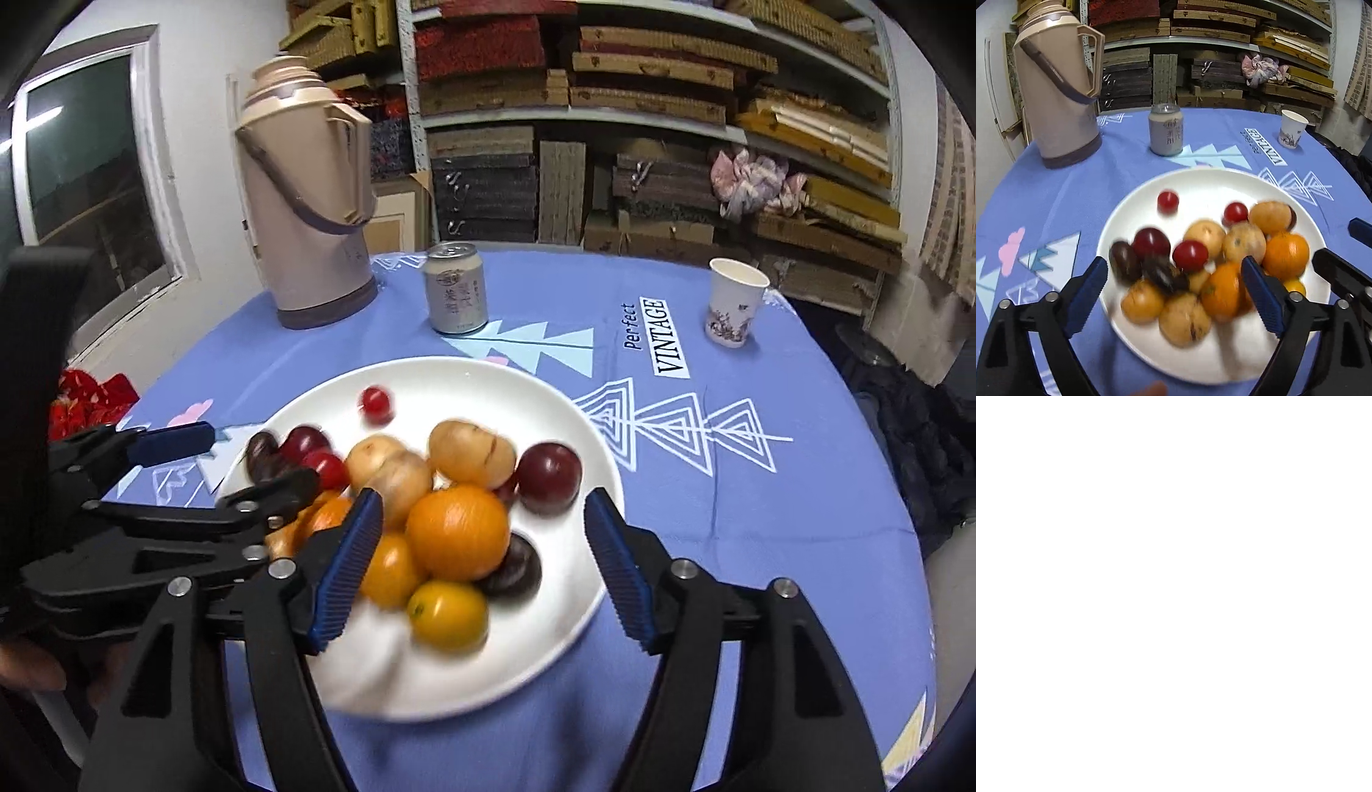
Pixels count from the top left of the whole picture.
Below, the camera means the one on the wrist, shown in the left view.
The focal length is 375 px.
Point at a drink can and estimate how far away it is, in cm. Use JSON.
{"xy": [456, 288], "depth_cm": 36.9}
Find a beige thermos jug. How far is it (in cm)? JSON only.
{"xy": [312, 202], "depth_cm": 37.2}
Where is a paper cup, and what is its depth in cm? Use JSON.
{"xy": [734, 300], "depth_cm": 31.7}
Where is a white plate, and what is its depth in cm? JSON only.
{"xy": [568, 427], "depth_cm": 24.5}
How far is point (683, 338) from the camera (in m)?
0.37
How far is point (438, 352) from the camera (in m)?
0.38
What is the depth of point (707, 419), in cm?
27.3
